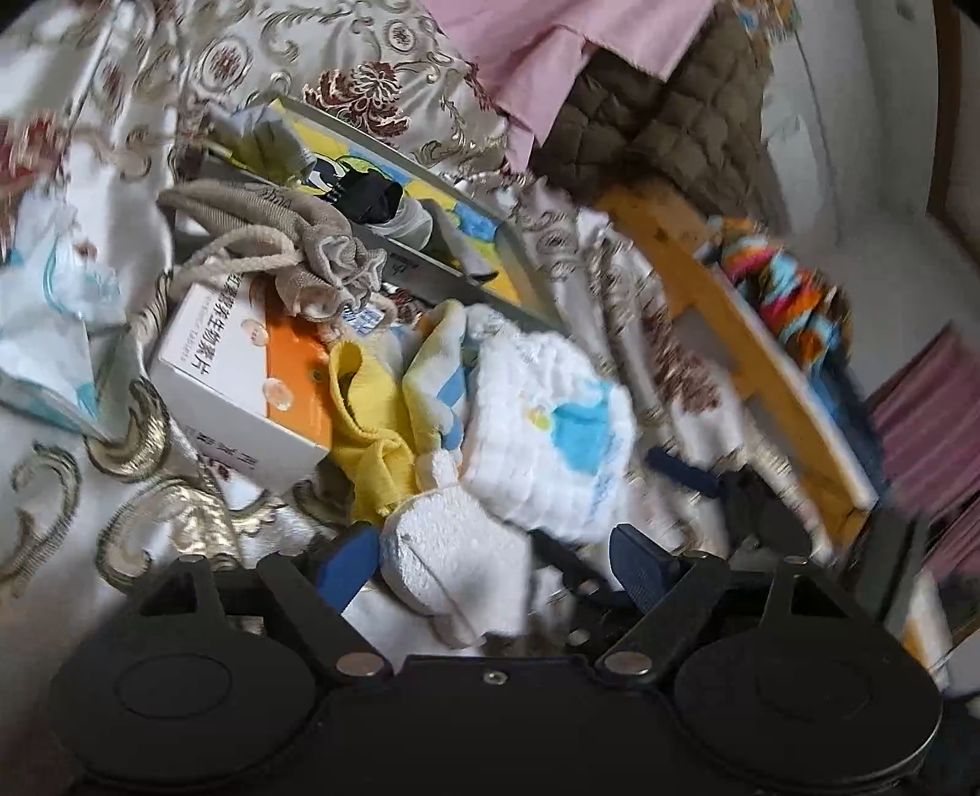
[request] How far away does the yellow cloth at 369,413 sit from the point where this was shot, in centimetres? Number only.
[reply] 17.2
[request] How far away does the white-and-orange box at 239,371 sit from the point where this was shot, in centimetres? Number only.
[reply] 14.3
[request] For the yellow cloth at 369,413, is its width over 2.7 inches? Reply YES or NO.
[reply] NO.
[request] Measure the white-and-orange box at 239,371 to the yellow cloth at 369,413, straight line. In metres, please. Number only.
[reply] 0.053
